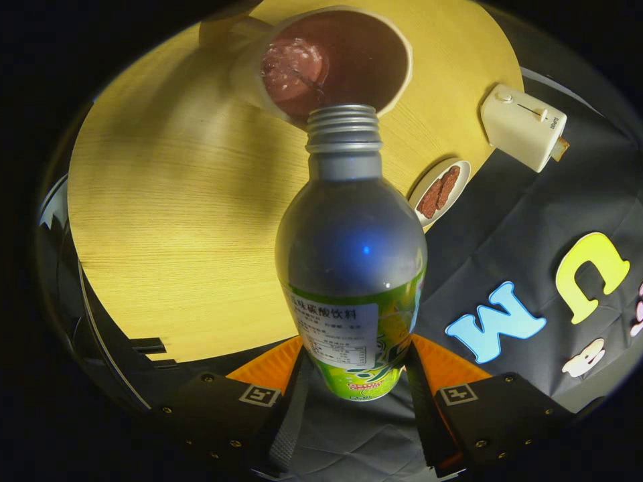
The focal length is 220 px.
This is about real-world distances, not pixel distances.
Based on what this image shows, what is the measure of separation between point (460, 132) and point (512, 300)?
0.609 m

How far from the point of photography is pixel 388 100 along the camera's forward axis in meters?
0.105

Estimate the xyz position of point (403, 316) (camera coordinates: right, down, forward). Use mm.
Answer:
(33, 37, 82)

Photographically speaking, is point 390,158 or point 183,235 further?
point 390,158

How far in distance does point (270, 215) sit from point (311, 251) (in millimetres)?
235

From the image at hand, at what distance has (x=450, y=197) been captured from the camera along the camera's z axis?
18.27 inches

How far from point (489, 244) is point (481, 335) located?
1.243 feet

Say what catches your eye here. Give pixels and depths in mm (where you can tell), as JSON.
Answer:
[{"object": "cup", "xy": [330, 60]}, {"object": "bottle", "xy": [351, 267], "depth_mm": 68}, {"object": "pale wood desk", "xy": [175, 221], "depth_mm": 220}]

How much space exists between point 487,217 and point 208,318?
0.814m

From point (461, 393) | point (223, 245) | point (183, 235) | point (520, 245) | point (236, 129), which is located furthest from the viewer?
point (520, 245)

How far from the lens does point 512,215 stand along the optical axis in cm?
48.2

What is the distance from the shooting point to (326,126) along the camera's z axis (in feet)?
0.222

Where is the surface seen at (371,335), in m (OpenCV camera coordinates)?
(0.019, 0.045, 0.081)

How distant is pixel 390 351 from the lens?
9.1 centimetres

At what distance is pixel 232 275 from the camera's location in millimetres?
338

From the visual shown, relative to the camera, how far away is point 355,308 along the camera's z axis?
0.074 meters

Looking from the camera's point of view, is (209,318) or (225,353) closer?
(209,318)

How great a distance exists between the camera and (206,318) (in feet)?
1.244
